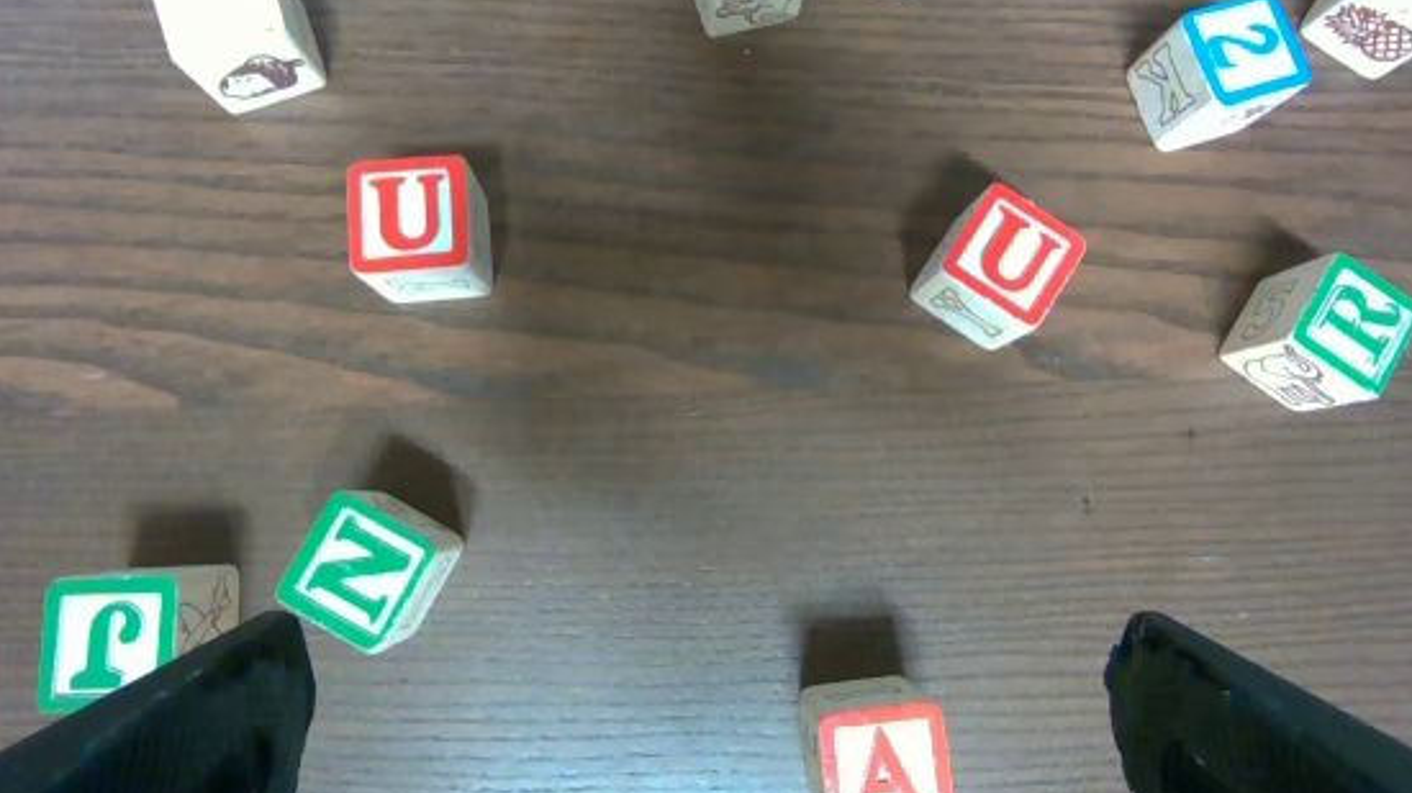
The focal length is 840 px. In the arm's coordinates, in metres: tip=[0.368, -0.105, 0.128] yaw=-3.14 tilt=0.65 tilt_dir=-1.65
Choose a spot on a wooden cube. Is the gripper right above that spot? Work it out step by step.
Wooden cube: pixel (869, 722)
Spot straight below the gripper: (665, 587)
Offset right in the image ~ 0.048 m
Offset up in the image ~ -0.028 m
Image right, in the arm's axes = (cos(yaw), sin(yaw)) = (cos(-3.14), sin(-3.14)) = (-1.000, -0.002)
Image up, in the arm's axes = (-sin(yaw), cos(yaw)) = (0.002, -1.000)
Move = offset right * image right + offset up * image up = 0.048 * (-1.000, -0.002) + (-0.028) * (0.002, -1.000) = (-0.048, 0.028) m
Goal = tip + move = (0.368, -0.105) + (-0.048, 0.028) = (0.320, -0.077) m
Length of the move = sqrt((-0.048)**2 + 0.028**2) = 0.056 m
Lined up (within 0.02 m)? 0.056 >= 0.02, so no
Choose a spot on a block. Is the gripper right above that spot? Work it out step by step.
Block: pixel (1325, 327)
Spot straight below the gripper: (665, 587)
Offset right in the image ~ 0.171 m
Offset up in the image ~ 0.070 m
Image right, in the arm's axes = (cos(yaw), sin(yaw)) = (cos(-3.14), sin(-3.14)) = (-1.000, -0.002)
Image up, in the arm's axes = (-sin(yaw), cos(yaw)) = (0.002, -1.000)
Move = offset right * image right + offset up * image up = 0.171 * (-1.000, -0.002) + 0.070 * (0.002, -1.000) = (-0.171, -0.070) m
Goal = tip + move = (0.368, -0.105) + (-0.171, -0.070) = (0.197, -0.175) m
Length of the move = sqrt((-0.171)**2 + (-0.070)**2) = 0.185 m
Lined up (within 0.02 m)? 0.185 >= 0.02, so no
